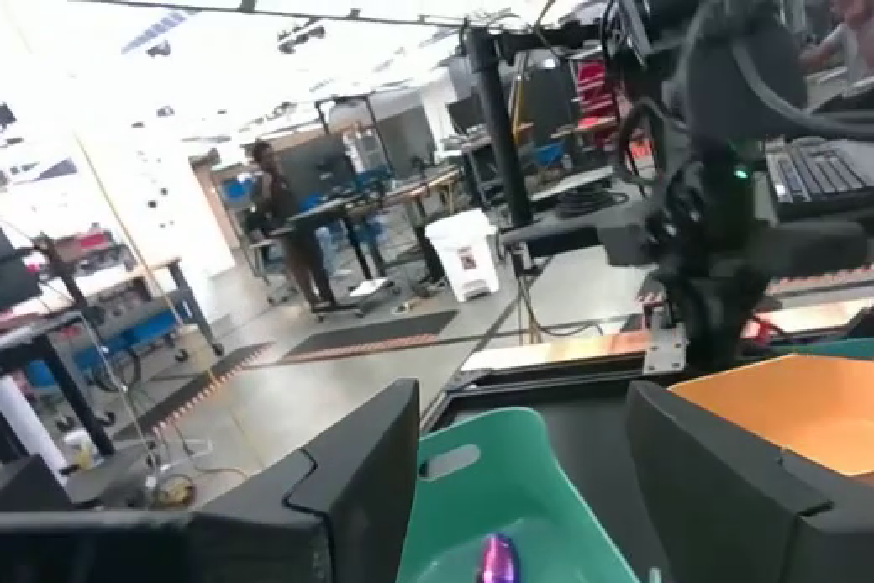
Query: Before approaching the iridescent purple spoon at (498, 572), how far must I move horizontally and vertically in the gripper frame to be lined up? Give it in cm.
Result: Right by 0.8 cm, down by 30.2 cm
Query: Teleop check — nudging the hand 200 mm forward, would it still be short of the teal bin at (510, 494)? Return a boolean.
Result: True
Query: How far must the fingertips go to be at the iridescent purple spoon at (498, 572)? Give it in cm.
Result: 39.2 cm
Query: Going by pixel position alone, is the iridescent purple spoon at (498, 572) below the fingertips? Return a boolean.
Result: True
